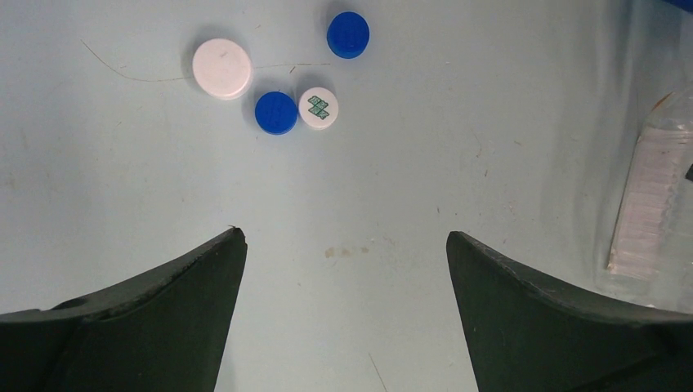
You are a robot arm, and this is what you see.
Question: With a barrier placed midway between the blue cap @ (347, 32) and the white cap @ (222, 65), which side of it in the image, right or left, would the arm reach to grab the white cap @ (222, 65)? Return JSON.
Answer: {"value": "left"}

Question: Would a coin placed midway between the white cap @ (222, 65) and the blue cap @ (347, 32) be on the right of the blue cap @ (347, 32) in the photo? Return JSON.
Answer: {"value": "no"}

